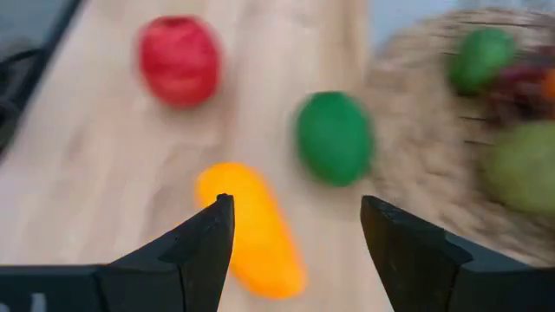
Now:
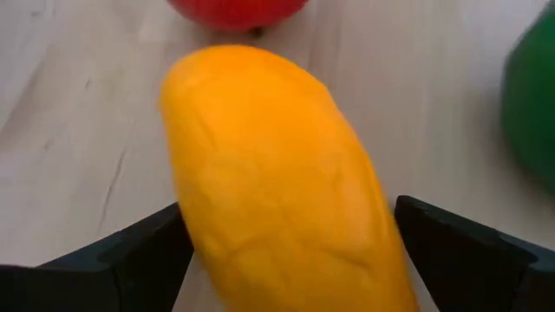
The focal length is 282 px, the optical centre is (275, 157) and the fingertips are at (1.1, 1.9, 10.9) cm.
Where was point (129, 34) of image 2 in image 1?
[127, 107]
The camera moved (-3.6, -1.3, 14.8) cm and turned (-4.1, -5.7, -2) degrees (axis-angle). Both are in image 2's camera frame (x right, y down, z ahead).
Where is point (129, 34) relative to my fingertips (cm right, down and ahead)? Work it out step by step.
Match in image 1: (127, 107)
Lens distortion: small
Without the rotation = (127, 107) rotated by (4.1, 5.7, 2) degrees = (161, 84)
Parallax in y = 84 − 34 = 50 px
Pixels from centre = 84 − 157 = -73 px
Depth = (focal length × move down − pixels from centre × move ahead) / parallax = (282 × (-1.3) − (-73) × 14.8) / 50 = (-366.6 − (-1080.4)) / 50 = 713.8 / 50 = 14.3 cm
Right of the camera = (x − centre x) × depth / focal length = (129 − 275) × 14.3 / 282 = -7.4 cm
Down from the camera = (y − centre y) × depth / focal length = (34 − 157) × 14.3 / 282 = -6.2 cm
Offset = (right, down, depth) − fingertips = (-7.4, -6.2, 14.3) − (1.1, 1.9, 10.9) = (-8.5, -8.1, 3.4) cm
Would the fingertips close on that exact spot? no
